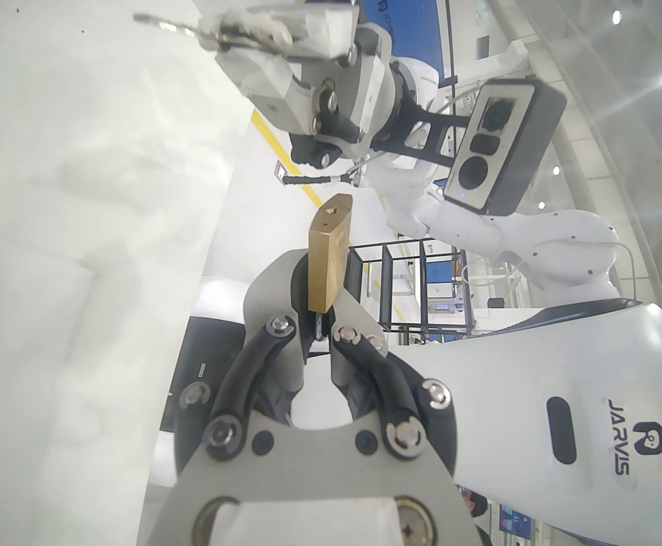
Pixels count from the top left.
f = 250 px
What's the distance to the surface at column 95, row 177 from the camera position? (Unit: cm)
Approximately 22.6 cm.
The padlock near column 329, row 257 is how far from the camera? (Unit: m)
Approximately 0.091 m.
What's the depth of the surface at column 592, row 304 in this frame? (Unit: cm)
Approximately 30.8 cm.
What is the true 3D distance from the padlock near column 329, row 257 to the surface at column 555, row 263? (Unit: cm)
Approximately 42.8 cm.
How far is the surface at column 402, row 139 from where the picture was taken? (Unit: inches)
Approximately 7.7 in.
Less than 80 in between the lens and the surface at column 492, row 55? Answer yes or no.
No.
